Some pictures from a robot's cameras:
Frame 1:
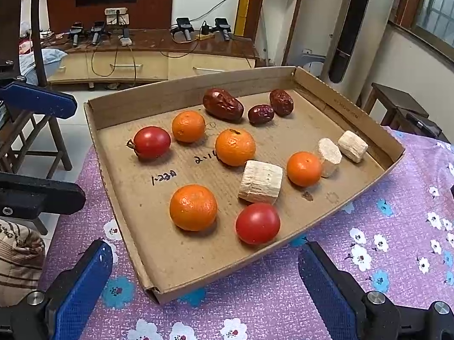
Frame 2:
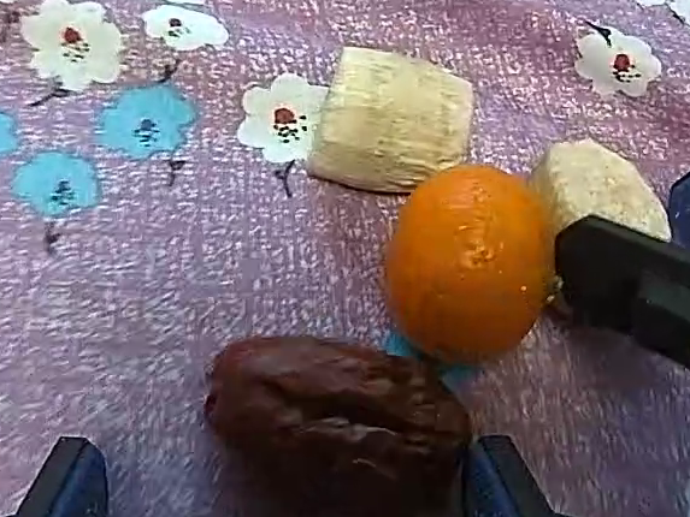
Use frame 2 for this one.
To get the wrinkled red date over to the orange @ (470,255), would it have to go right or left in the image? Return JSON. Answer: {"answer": "right"}
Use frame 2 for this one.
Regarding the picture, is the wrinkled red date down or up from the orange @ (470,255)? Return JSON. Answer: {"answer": "down"}
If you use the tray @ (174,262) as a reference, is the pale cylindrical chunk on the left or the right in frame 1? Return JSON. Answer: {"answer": "right"}
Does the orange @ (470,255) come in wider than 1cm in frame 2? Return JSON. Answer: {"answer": true}
